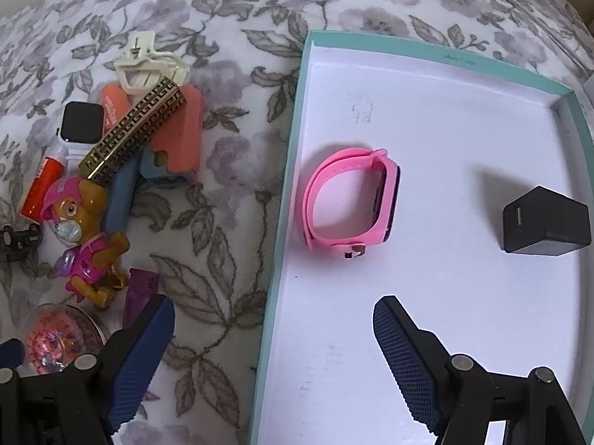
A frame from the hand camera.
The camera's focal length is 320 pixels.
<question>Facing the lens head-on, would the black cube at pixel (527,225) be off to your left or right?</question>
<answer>left</answer>
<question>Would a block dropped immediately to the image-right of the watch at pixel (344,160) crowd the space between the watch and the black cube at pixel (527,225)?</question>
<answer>yes</answer>
